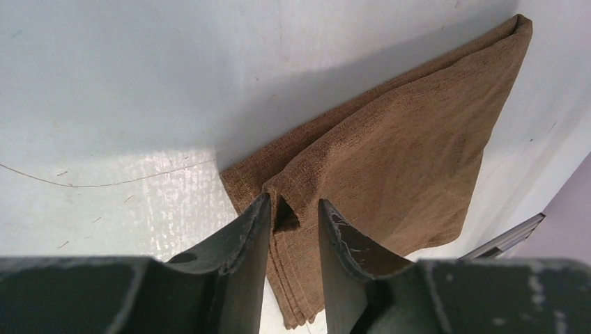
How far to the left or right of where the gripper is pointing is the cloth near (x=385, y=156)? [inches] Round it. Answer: Roughly 3 inches to the right.
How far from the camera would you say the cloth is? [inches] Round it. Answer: 9 inches or so.
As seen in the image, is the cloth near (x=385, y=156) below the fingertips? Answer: No.
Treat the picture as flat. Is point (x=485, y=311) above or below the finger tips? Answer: In the picture, point (x=485, y=311) is below the finger tips.
